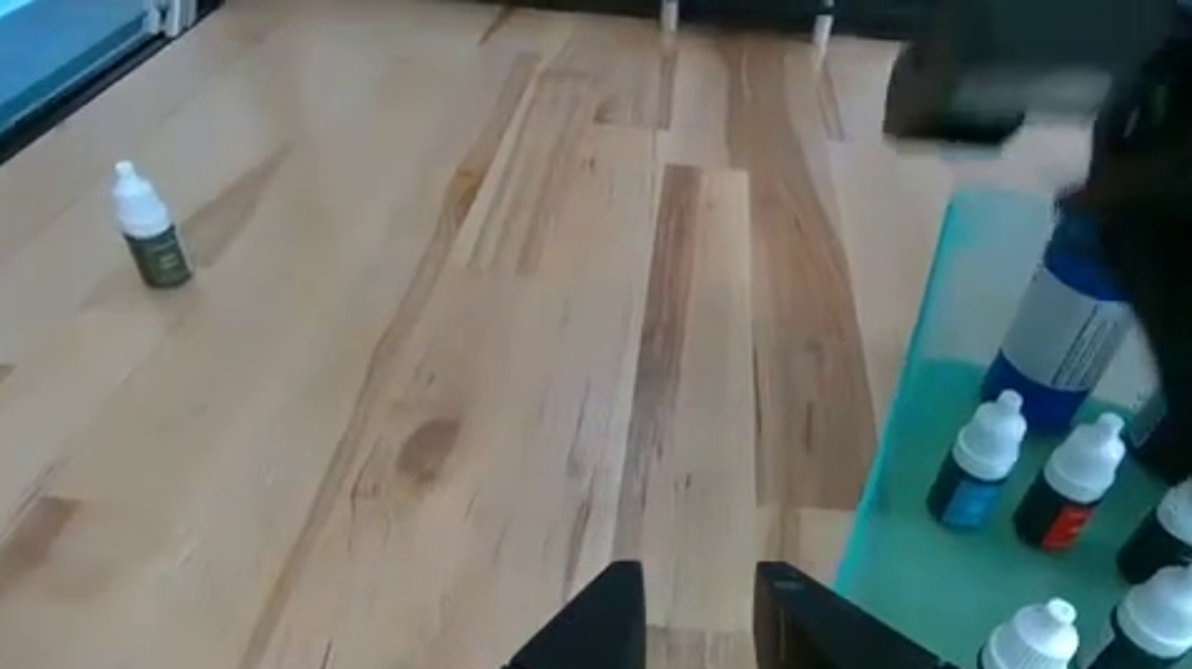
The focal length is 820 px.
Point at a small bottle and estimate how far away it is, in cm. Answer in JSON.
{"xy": [985, 449], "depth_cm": 23.9}
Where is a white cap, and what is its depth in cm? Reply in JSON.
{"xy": [1030, 647], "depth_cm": 19.1}
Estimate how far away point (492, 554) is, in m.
0.247
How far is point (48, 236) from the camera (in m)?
0.349
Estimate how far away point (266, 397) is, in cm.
28.8
